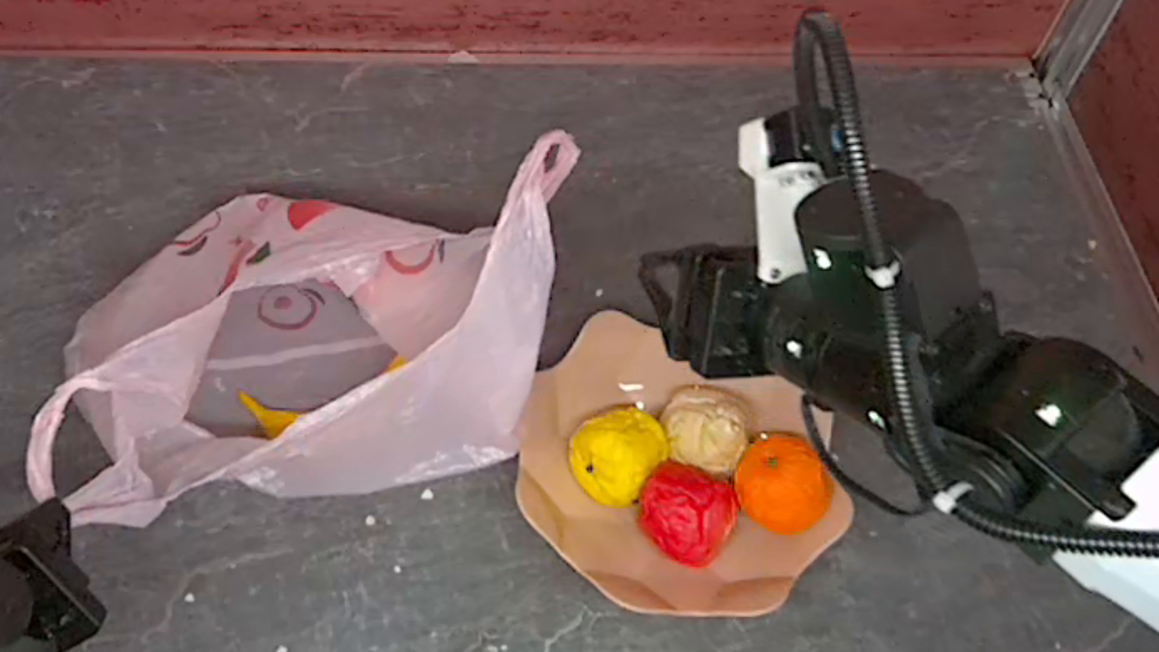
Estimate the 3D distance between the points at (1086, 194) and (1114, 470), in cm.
81.7
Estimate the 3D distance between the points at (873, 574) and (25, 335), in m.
0.704
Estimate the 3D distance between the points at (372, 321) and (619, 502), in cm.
24.0
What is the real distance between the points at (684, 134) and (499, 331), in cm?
44.1
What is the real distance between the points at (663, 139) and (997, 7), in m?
0.376
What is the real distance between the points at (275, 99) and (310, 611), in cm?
51.7
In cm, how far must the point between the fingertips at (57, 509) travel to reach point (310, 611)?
24.5
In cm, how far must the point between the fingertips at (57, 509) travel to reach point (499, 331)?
30.2
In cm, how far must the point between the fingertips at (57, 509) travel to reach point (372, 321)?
32.5
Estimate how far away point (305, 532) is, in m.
0.918
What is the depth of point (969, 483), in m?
0.499
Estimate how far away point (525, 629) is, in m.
0.876
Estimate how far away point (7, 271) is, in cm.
107.5
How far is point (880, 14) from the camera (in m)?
1.227
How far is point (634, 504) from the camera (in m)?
0.900
